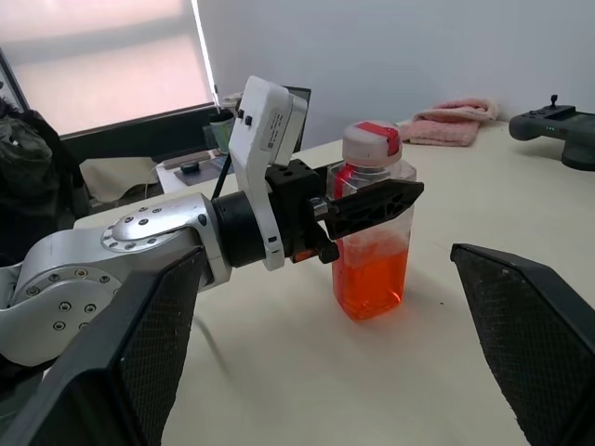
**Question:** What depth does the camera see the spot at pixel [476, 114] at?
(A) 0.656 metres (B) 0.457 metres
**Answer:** A

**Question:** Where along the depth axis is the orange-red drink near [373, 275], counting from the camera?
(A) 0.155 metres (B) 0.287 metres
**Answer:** B

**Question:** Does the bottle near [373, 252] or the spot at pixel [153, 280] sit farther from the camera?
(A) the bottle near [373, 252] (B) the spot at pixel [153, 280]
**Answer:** A

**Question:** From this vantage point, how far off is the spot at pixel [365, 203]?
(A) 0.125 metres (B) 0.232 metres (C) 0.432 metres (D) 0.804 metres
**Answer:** B

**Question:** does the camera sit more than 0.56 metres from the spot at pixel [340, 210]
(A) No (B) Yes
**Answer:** A

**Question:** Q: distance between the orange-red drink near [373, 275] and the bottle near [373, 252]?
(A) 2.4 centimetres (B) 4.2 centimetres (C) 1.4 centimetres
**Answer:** A

